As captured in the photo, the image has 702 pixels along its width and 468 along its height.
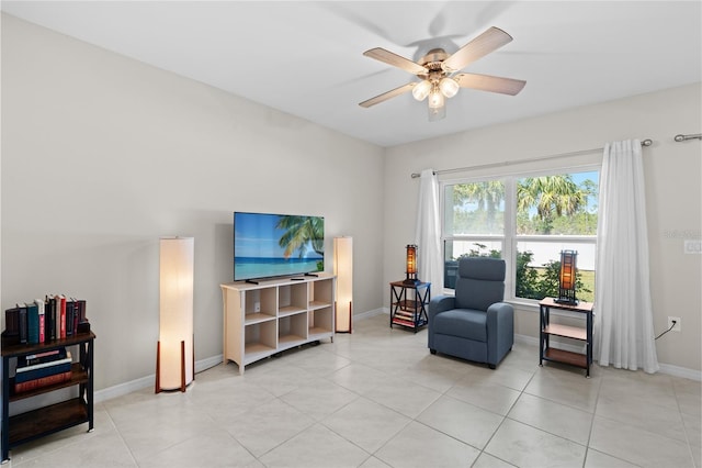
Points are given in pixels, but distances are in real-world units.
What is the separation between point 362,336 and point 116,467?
8.91ft

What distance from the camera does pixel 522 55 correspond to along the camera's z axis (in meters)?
2.55

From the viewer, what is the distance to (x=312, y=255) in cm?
387

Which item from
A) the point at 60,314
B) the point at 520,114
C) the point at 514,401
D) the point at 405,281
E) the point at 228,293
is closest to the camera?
the point at 60,314

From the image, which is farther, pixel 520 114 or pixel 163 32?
pixel 520 114

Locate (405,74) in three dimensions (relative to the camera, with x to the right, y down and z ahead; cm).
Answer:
(48, -141, 289)

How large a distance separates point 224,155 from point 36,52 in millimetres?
1420

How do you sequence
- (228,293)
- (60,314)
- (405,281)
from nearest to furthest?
(60,314) < (228,293) < (405,281)

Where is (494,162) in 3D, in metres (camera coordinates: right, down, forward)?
(1.82, -0.91, 4.16)

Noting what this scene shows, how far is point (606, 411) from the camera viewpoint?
95.0 inches

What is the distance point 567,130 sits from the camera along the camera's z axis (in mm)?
3627

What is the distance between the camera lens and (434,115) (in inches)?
97.3

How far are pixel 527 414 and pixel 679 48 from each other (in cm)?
293

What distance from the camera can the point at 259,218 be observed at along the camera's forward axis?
3322 mm

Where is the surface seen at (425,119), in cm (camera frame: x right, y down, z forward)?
(90, -140, 399)

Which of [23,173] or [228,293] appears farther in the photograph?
[228,293]

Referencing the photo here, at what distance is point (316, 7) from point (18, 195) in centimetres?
229

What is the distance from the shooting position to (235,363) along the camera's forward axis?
321cm

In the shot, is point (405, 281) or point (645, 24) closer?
point (645, 24)

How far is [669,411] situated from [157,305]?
13.4 ft

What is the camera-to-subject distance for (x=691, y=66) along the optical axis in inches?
106

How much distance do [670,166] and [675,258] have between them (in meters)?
0.87

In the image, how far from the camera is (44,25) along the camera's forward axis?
223cm
